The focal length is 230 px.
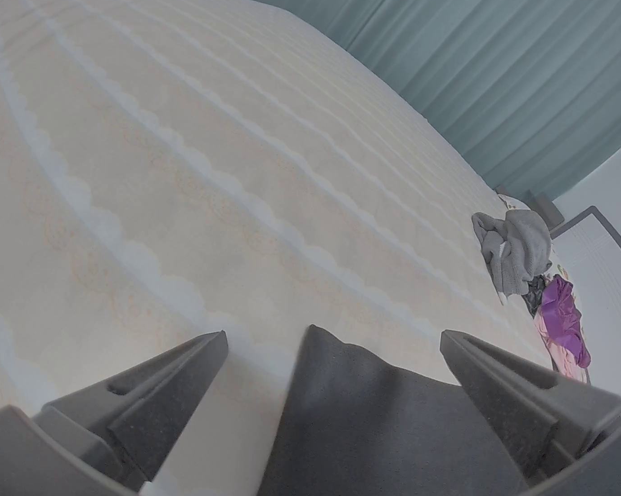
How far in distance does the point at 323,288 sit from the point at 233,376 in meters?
0.08

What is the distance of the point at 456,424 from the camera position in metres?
0.13

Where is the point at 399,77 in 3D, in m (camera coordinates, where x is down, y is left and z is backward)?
(-0.974, -0.497, -1.060)

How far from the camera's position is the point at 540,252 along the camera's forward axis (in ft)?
1.05

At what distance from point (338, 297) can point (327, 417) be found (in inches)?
2.97

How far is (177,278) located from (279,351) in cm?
6.4

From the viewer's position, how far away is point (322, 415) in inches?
4.05

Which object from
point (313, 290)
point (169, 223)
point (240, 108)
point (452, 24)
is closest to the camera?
point (169, 223)

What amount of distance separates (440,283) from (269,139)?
0.23m

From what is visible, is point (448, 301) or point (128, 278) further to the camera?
point (448, 301)

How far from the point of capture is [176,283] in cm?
11.0

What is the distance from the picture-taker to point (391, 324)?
0.17 metres

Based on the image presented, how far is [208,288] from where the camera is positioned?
117 millimetres

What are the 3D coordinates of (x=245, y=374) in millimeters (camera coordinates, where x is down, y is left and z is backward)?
(62, 32, -106)

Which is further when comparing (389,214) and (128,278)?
(389,214)

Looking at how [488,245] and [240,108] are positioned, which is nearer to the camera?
[240,108]

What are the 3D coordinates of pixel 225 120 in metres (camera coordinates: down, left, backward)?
(-0.111, 0.078, -0.184)

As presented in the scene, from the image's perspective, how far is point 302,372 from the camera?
0.12 metres

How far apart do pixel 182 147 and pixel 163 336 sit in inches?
4.98

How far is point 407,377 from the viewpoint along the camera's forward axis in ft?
0.47

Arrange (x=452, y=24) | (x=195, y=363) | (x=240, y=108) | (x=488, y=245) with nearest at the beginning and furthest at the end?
(x=195, y=363)
(x=240, y=108)
(x=488, y=245)
(x=452, y=24)

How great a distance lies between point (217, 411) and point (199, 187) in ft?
0.41

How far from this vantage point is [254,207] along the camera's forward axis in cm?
15.8
